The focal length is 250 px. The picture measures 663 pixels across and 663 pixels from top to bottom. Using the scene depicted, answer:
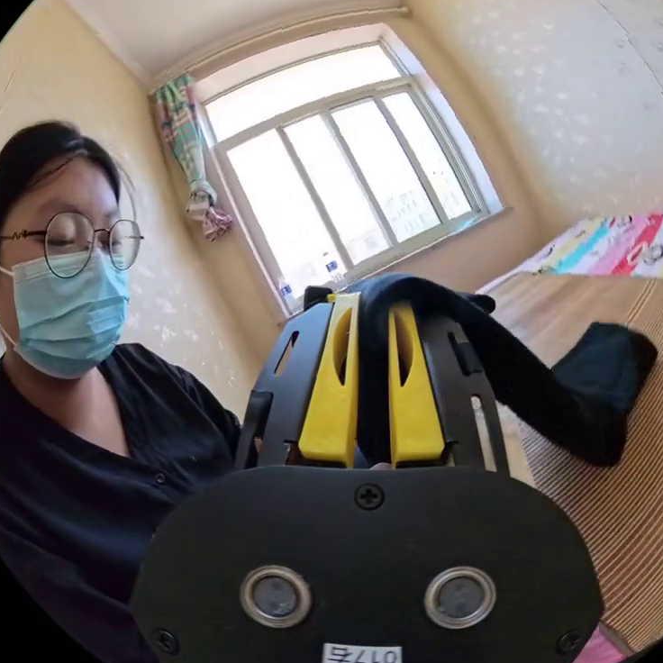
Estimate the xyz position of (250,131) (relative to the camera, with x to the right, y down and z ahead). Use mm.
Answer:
(-714, -1553, 1587)

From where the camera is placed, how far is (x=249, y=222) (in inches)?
67.98

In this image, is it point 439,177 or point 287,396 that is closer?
point 287,396

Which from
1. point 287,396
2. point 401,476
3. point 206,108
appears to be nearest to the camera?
point 401,476

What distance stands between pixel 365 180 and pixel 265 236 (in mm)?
880

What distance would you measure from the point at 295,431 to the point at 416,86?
105.65 inches

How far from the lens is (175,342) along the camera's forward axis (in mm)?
1066

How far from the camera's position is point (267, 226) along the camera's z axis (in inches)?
69.54

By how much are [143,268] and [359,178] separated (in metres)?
1.582

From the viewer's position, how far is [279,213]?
1750 millimetres

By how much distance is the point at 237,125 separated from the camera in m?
1.572

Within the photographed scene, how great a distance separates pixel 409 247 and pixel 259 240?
1.127 m

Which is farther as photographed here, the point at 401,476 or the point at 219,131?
the point at 219,131

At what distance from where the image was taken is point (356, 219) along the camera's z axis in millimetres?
1787

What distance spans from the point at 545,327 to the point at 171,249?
1.824 m

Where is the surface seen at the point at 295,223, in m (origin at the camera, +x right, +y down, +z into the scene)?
(-0.290, -0.790, 1.770)

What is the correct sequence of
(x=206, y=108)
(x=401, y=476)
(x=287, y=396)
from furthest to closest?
1. (x=206, y=108)
2. (x=287, y=396)
3. (x=401, y=476)

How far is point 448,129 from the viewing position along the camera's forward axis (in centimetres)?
154.2

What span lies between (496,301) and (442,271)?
2.355 ft

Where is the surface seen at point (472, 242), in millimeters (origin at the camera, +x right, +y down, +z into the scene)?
(1040, -649, 1597)

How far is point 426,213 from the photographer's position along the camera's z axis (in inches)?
70.44

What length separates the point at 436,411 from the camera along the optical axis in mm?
67
